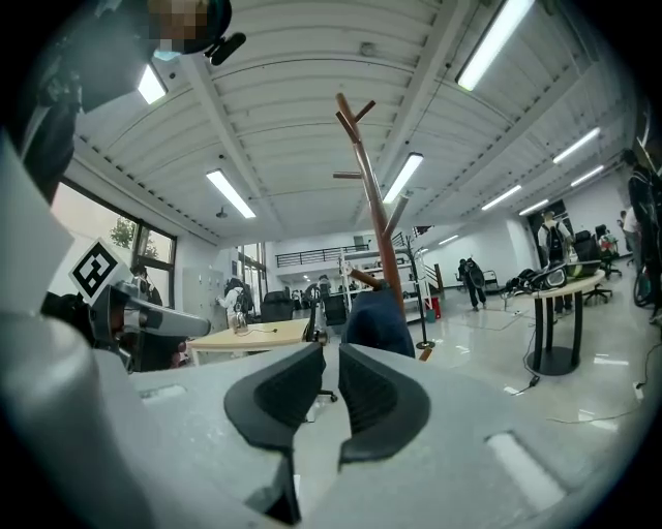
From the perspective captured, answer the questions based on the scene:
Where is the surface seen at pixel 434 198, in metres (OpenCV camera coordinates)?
(2.522, -1.690, 3.307)

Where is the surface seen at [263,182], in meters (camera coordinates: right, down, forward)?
(-1.112, -1.346, 2.192)

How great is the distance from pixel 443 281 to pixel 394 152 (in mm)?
4783

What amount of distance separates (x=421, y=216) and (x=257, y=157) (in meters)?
4.335

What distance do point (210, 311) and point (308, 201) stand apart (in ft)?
9.739

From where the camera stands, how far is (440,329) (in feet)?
8.288

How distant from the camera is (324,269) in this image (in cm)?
477.1

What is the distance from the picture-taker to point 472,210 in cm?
390.9

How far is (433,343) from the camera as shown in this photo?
1.964 meters

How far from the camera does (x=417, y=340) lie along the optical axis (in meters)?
2.324

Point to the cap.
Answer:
(378, 320)

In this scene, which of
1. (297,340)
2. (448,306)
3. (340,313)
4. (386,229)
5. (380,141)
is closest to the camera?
(386,229)

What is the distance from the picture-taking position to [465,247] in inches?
155.77

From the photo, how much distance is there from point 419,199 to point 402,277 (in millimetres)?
1991

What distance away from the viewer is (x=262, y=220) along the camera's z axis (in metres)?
3.384

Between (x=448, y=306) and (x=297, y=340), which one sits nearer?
(x=297, y=340)

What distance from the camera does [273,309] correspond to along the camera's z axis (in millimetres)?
2069
